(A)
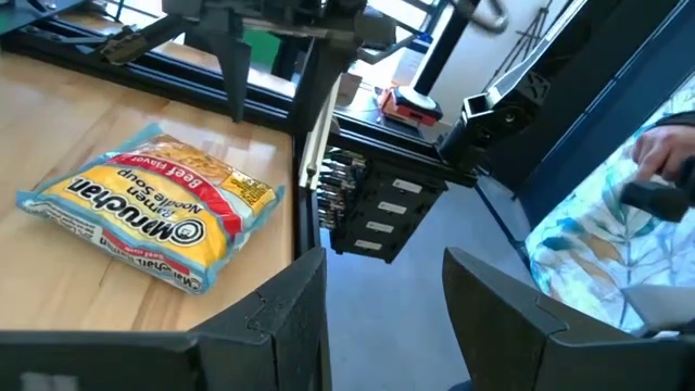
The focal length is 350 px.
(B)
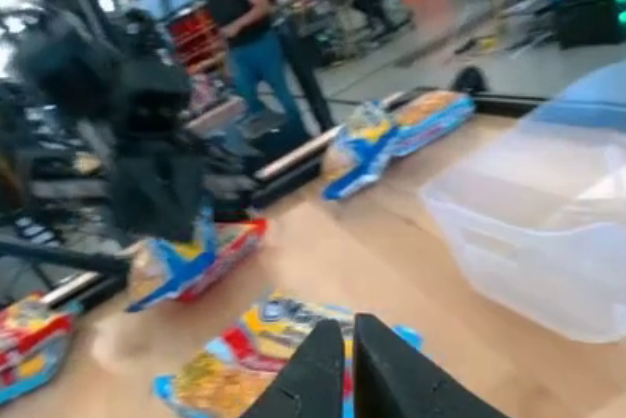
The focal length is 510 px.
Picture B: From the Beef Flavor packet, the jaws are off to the right as seen in the photo.
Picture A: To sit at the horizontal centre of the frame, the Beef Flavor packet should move right.
